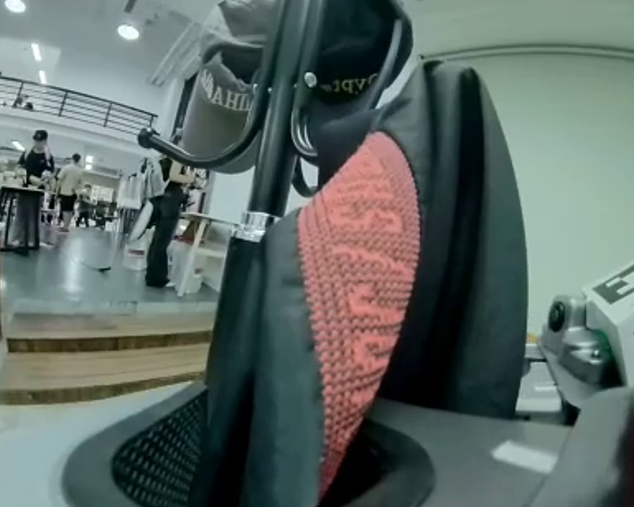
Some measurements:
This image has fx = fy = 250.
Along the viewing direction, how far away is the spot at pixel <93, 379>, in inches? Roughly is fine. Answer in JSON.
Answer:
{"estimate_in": 33}
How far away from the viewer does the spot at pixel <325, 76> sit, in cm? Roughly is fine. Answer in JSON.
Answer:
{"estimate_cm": 24}
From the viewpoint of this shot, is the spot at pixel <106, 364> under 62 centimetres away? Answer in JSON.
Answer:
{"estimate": false}
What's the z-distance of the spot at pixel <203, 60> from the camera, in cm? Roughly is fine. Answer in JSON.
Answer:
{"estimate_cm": 19}
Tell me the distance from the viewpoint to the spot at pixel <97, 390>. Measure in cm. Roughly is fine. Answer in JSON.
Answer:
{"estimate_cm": 81}
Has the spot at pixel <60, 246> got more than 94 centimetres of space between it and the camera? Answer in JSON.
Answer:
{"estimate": true}
